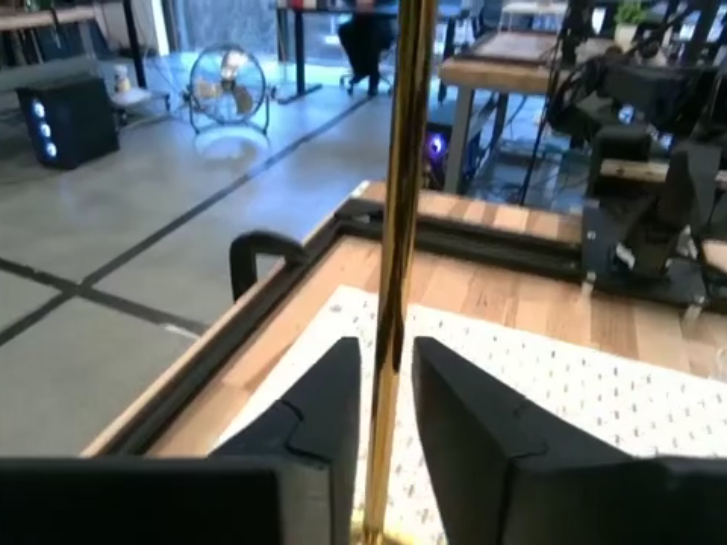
Can you tell if the surface at (485, 454) is closer to the camera than the surface at (73, 332)? Return a boolean.

true

I'm wondering how far the surface at (486, 256) is from the surface at (485, 454). Answer in a sentence.

The 3D distance between the surface at (485, 454) and the surface at (486, 256) comes to 1.9 ft.

How far apart, point to point, are the surface at (73, 332) and the surface at (279, 174)? Answer in a sentence.

Measured point to point, the surface at (73, 332) and the surface at (279, 174) are 5.6 ft apart.

Please tell me the depth of the surface at (279, 174) as seen from the camera. Answer in a sentence.

The surface at (279, 174) has a depth from the camera of 10.6 ft.

Distance of the surface at (200, 70) from the lens? Answer in a sentence.

The surface at (200, 70) appears at a camera distance of 12.8 ft.

Between the surface at (3, 32) and the surface at (486, 256), which is at greater depth? Answer in a sentence.

Seen from the camera, of the surface at (3, 32) and the surface at (486, 256) the further one is the surface at (3, 32).

Tell me if the surface at (600, 279) is beyond 3 ft from the camera. Return a boolean.

false

